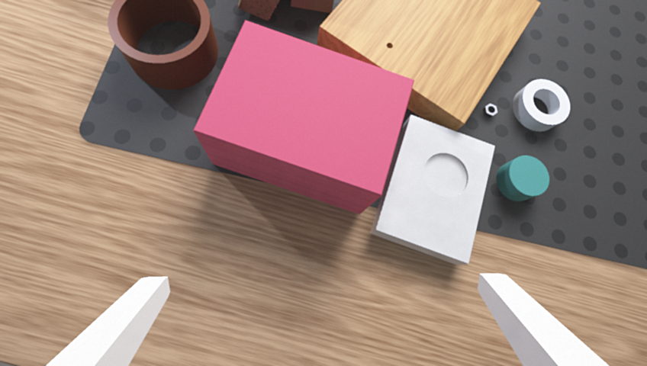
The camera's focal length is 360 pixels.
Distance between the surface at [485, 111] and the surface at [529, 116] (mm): 46
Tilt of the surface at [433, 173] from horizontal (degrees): 0
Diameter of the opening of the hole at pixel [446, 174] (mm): 46
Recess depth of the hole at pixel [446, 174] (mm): 4
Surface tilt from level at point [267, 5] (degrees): 90
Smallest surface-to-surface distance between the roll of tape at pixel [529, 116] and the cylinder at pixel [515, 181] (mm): 47
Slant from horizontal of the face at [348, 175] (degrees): 0
